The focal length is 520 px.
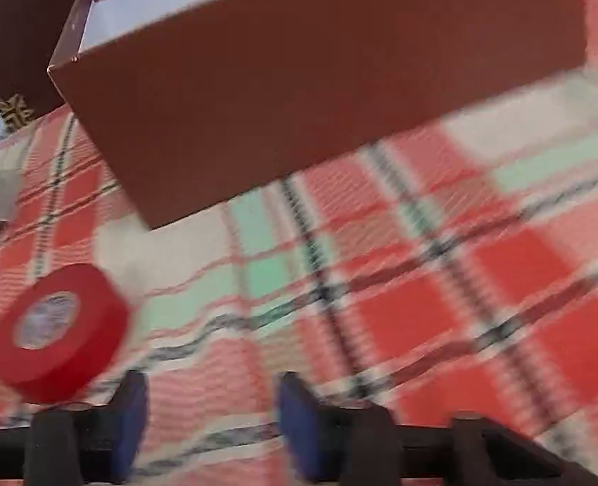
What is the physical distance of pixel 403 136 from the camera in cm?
26.9

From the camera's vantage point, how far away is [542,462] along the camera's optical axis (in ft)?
0.243

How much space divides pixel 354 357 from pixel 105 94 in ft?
0.497

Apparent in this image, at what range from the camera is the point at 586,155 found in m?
0.215

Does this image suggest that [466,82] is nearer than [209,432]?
No

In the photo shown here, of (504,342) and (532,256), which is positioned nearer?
(504,342)

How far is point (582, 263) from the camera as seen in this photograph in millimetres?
172

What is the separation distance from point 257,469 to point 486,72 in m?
0.222

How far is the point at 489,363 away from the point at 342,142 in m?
0.147

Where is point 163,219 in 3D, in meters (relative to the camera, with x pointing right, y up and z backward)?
(-0.071, 0.012, -0.268)

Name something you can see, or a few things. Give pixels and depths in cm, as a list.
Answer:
- red tape roll [59,333]: 20.0 cm
- brown open box [318,60]: 22.8 cm

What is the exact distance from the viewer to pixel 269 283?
8.38 inches

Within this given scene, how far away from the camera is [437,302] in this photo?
0.592 ft

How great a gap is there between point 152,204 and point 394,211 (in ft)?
0.398

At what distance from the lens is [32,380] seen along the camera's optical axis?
0.608 feet

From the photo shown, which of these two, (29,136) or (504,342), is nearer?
(504,342)

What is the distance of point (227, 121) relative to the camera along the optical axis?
23.9cm

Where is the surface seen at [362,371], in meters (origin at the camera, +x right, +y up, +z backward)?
(0.021, -0.041, -0.166)
